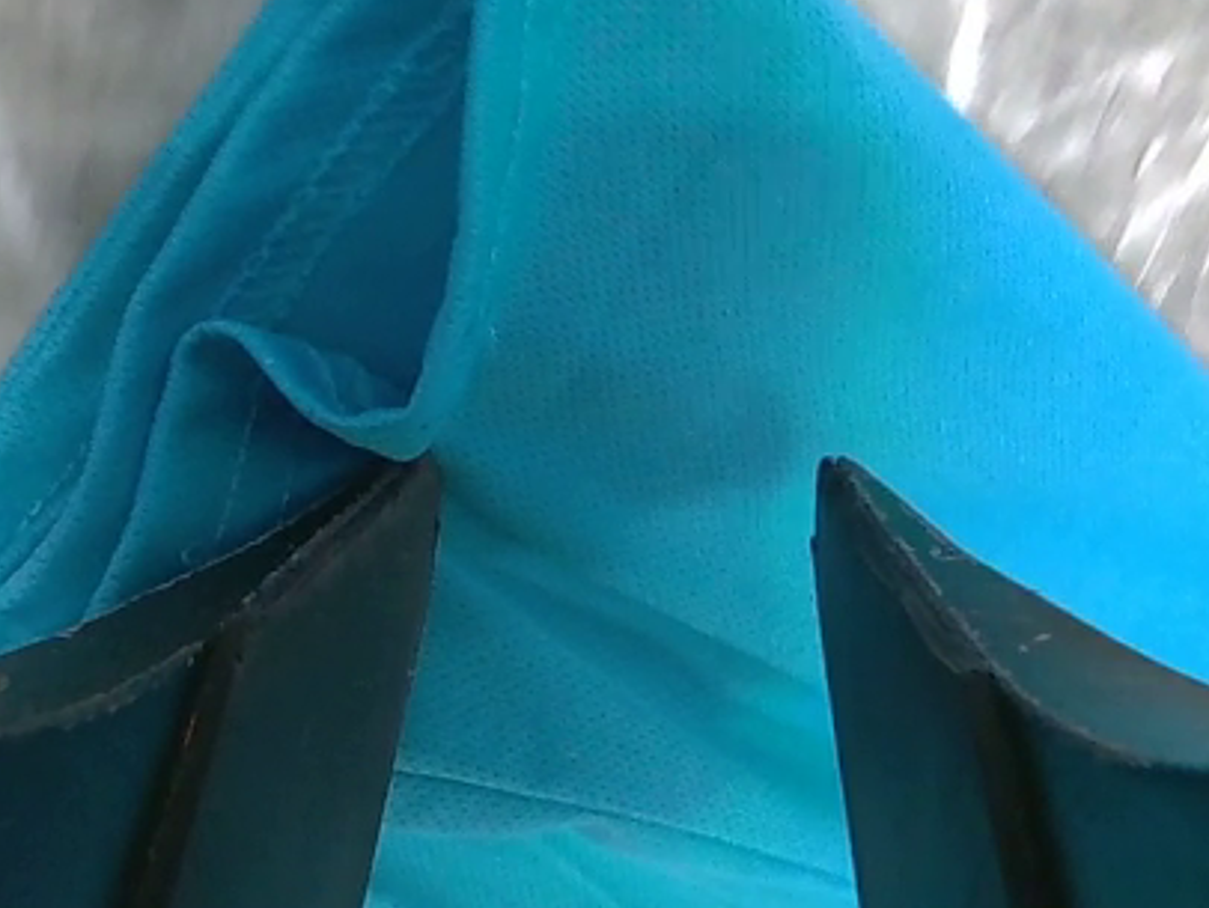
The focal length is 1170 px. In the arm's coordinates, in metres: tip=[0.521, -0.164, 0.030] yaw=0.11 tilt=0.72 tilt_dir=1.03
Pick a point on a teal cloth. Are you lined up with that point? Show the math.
Teal cloth: pixel (558, 197)
Spot straight below the gripper: (588, 454)
Gap right in the picture ≈ -0.002 m
Gap up in the picture ≈ 0.035 m
Picture right, in the arm's axes = (cos(yaw), sin(yaw)) = (cos(0.11), sin(0.11)) = (0.994, 0.110)
Picture up, in the arm's axes = (-sin(yaw), cos(yaw)) = (-0.110, 0.994)
Move = gap right × picture right + gap up × picture up = -0.002 × (0.994, 0.110) + 0.035 × (-0.110, 0.994) = (-0.006, 0.035) m
Target = tip + move = (0.521, -0.164) + (-0.006, 0.035) = (0.515, -0.129) m
Distance to move = √((-0.006)² + 0.035²) = 0.036 m
Lined up (within 0.02 m)? 0.036 ≥ 0.02, so no
